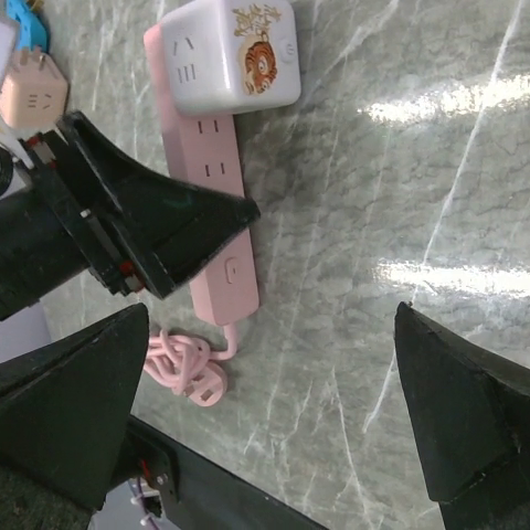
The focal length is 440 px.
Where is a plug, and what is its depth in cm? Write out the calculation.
Position in the image: (31, 99)
Opposite edges: (23, 128), (46, 54)
Span in pixels = sqrt((46 - 23)^2 + (128 - 54)^2) = 77 px
True span ≈ 8.3 cm
Depth = focal length * true span / span in pixels = 440 * 8.3 / 77 = 47.4 cm
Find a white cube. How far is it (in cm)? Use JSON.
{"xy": [230, 50], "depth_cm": 21.7}
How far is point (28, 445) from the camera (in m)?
0.081
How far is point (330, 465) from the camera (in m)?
0.325
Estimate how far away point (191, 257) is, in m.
0.245
